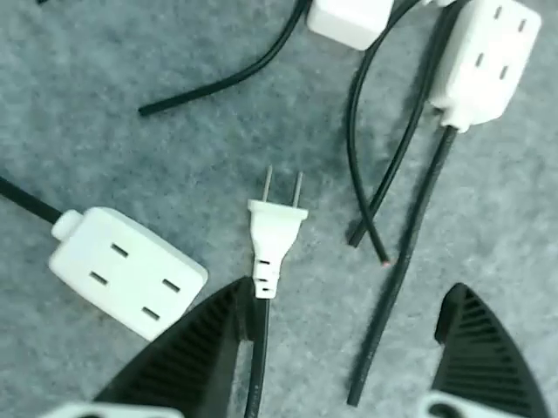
The direct distance between the surface at [44, 387] and the surface at [499, 316] works out to 192 mm.
As the crow flies, the surface at [321, 47] to the surface at [204, 368] is 136 mm.
The real-world distance between the surface at [328, 215] and the surface at [299, 101] is approximately 50 mm.
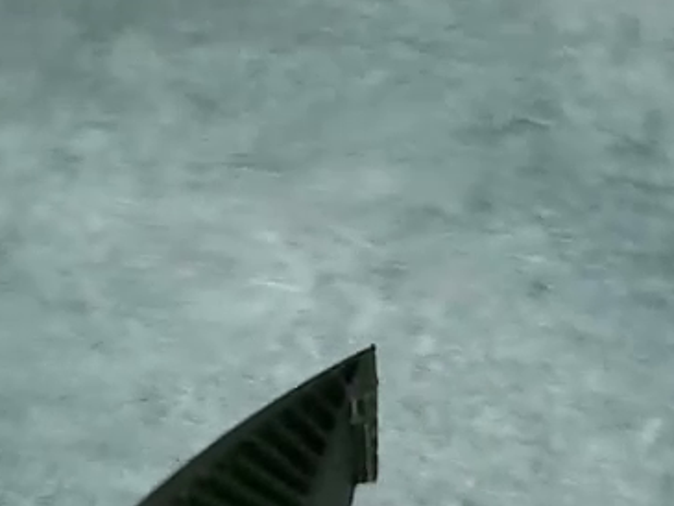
The direct distance between the surface at [23, 106] and the surface at [167, 303] works out to 59 mm.
As the crow flies, the surface at [577, 399] to the surface at [549, 8] is 95 mm.
The real-world distance between the surface at [649, 372] and the surface at [625, 15] is approximately 85 mm.
